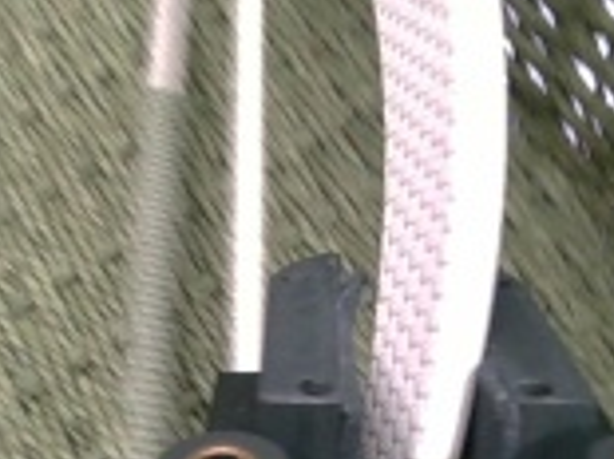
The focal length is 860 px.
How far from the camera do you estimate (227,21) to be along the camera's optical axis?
0.257m

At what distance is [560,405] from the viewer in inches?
3.03

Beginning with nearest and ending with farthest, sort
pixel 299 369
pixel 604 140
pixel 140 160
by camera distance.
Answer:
pixel 299 369, pixel 604 140, pixel 140 160

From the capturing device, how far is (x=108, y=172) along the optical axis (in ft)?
0.767

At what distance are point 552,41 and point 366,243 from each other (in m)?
0.065

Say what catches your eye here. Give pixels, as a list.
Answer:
- white hanger [433,104]

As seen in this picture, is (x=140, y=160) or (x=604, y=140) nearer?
(x=604, y=140)

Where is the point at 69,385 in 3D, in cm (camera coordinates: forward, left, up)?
(20.5, 5.7, -3.8)

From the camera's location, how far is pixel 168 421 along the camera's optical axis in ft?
0.654

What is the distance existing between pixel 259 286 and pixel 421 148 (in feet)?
0.422

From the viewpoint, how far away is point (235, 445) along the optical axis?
0.072 m

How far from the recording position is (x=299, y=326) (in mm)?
91

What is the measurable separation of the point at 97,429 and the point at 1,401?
0.083ft

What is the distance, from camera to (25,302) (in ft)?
0.710

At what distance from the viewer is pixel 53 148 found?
9.40 inches

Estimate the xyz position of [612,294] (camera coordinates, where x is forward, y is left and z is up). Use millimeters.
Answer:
(207, -73, -16)

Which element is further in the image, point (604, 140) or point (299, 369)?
point (604, 140)

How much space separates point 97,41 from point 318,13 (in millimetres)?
65
